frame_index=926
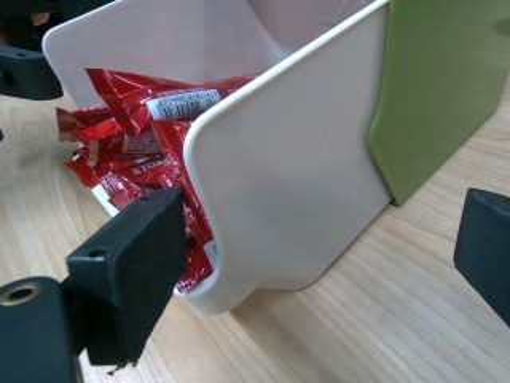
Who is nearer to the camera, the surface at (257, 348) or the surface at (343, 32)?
The surface at (343, 32).

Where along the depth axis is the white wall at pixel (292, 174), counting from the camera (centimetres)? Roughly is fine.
12 cm.

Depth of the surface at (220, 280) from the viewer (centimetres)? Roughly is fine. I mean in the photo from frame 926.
12 cm.

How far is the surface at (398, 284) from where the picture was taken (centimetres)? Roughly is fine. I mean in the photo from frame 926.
16 cm.

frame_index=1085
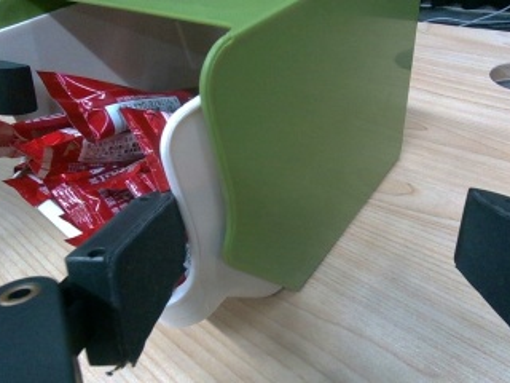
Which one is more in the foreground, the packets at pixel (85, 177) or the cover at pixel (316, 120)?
The cover.

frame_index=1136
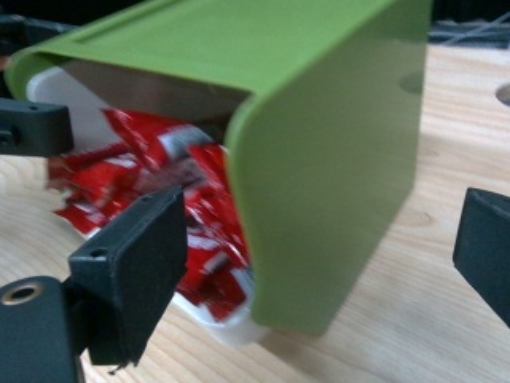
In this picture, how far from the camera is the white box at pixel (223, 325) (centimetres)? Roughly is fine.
11 cm.

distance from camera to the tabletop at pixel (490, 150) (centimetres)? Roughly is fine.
23 cm.

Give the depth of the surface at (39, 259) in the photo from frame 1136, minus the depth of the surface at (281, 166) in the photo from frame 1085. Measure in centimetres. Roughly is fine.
14 cm.

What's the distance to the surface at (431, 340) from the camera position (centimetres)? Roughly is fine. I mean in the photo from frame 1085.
14 cm.

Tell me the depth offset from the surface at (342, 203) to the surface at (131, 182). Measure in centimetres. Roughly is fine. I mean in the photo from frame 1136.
2 cm.

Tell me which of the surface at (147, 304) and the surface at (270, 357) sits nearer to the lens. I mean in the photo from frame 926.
The surface at (147, 304).

